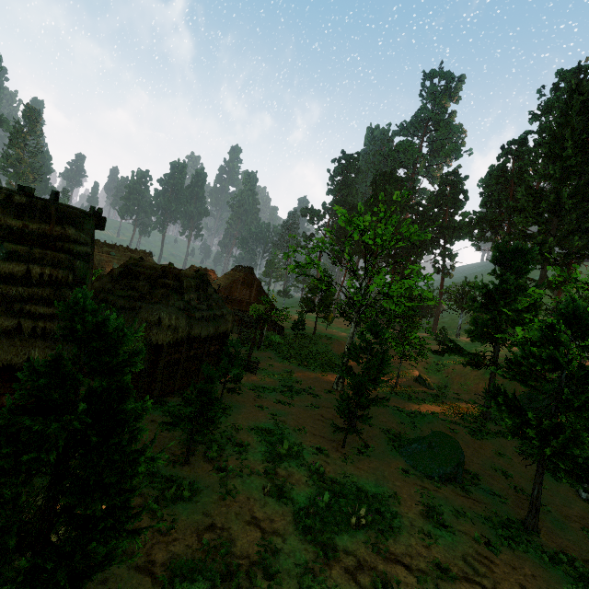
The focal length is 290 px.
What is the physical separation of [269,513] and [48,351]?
26.7 feet

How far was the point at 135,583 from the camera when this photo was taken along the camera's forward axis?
6473mm

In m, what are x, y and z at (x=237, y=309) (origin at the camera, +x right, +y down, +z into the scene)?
(-7.29, 1.95, 37.91)

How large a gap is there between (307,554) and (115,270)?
15561mm

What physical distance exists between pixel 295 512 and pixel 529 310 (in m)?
22.7

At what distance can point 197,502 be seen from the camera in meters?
9.09

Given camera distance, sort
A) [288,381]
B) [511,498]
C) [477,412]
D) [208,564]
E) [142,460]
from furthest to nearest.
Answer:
1. [477,412]
2. [288,381]
3. [511,498]
4. [208,564]
5. [142,460]

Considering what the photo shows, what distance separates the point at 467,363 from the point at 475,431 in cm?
804

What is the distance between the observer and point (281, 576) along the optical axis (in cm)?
736

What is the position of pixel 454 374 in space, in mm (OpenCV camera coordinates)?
(17113, 8532, 31562)

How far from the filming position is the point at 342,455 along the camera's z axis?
13.6 metres

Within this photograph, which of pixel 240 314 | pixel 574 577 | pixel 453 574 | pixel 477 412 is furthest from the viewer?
pixel 240 314

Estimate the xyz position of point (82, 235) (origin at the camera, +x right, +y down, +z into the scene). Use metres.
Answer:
(-7.82, -2.19, 10.86)

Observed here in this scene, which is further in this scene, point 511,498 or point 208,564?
point 511,498

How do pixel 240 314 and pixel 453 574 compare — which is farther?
pixel 240 314

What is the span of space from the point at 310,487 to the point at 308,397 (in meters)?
9.17

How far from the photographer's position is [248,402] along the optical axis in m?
17.2

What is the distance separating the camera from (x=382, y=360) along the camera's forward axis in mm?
16766

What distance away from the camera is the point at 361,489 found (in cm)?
1130

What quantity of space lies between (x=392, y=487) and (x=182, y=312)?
40.0ft

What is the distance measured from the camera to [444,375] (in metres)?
31.8

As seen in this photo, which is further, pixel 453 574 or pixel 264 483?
pixel 264 483

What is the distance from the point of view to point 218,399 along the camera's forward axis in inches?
417
